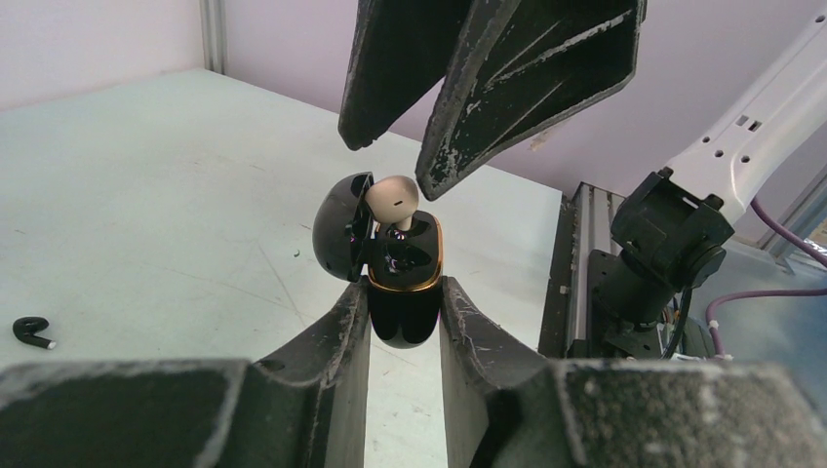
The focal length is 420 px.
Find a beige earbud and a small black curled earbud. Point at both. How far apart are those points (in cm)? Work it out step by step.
Beige earbud: pixel (391, 197), depth ≈ 13.6 cm
Small black curled earbud: pixel (26, 326), depth ≈ 29.1 cm
Offset across the image ≈ 27.6 cm
Depth offset = 29.1 - 13.6 = 15.5 cm
Total distance = √(offset across the image² + depth offset²) = √(27.6² + 15.5²) = 31.7 cm
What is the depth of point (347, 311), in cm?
10.9
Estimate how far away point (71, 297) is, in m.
0.33
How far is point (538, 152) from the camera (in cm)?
70.8
